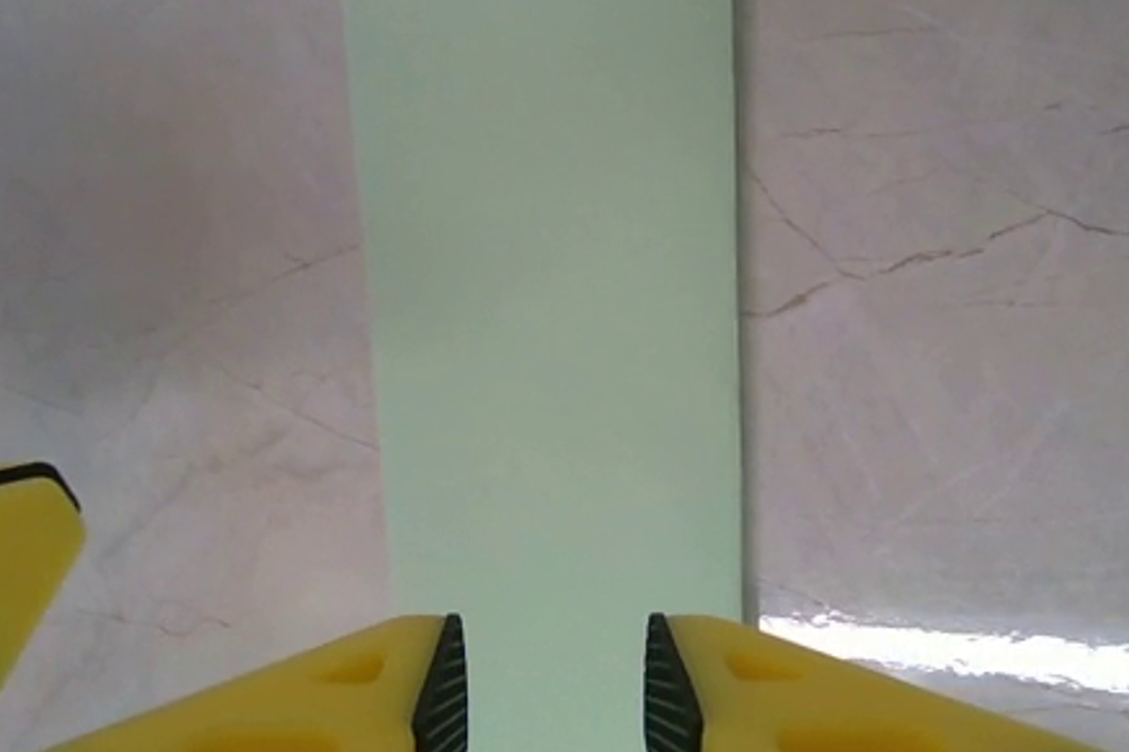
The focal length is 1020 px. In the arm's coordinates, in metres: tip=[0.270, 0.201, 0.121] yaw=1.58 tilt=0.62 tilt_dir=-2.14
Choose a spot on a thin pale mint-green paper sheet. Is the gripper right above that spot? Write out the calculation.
Thin pale mint-green paper sheet: pixel (541, 78)
Going straight down, the gripper lands at: (864, 400)
Error right in the picture ≈ -0.068 m
Error up in the picture ≈ 0.062 m
Picture right, in the arm's axes = (cos(yaw), sin(yaw)) = (cos(1.58), sin(1.58)) = (-0.009, 1.000)
Picture up, in the arm's axes = (-sin(yaw), cos(yaw)) = (-1.000, -0.009)
Move = error right × picture right + error up × picture up = -0.068 × (-0.009, 1.000) + 0.062 × (-1.000, -0.009) = (-0.061, -0.069) m
Goal = tip + move = (0.270, 0.201) + (-0.061, -0.069) = (0.209, 0.132) m
Distance to move = √((-0.061)² + (-0.069)²) = 0.092 m
Lined up (within 0.02 m)? 0.092 ≥ 0.02, so no
